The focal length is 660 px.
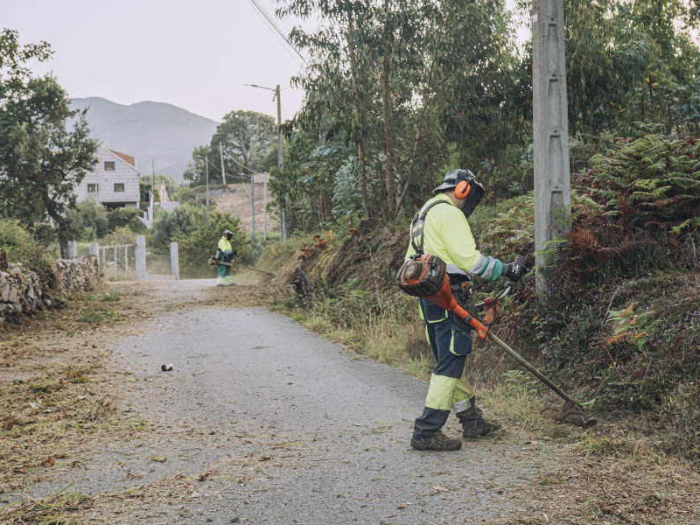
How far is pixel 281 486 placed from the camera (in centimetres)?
427

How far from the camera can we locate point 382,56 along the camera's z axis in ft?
44.9

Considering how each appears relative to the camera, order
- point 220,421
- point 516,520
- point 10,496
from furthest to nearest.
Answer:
point 220,421, point 10,496, point 516,520

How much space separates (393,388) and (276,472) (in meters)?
2.77

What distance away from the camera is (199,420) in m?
6.06

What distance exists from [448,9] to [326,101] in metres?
3.06

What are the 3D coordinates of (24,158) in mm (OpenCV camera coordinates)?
(-14576, -4637, 29535)

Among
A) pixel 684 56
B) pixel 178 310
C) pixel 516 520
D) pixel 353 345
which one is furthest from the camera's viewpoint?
pixel 178 310

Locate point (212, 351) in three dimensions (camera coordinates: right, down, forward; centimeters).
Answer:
(-211, 136, 1010)

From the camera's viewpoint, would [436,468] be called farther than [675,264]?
No

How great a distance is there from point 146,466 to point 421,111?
11347 mm

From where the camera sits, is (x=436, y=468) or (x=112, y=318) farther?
(x=112, y=318)

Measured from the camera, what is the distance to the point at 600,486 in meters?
3.94

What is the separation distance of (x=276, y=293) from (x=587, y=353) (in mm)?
11862

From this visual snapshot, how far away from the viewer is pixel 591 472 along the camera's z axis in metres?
4.16

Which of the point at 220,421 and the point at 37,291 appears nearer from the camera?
the point at 220,421

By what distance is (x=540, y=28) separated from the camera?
23.1ft

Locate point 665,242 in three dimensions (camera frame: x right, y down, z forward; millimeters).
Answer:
(3096, -193, 6440)

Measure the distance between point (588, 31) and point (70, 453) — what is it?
9.98 m

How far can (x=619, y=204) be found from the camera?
22.5 ft

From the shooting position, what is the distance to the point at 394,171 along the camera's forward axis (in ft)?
54.9

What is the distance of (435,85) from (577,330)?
8961 millimetres

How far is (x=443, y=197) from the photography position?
5.19 meters
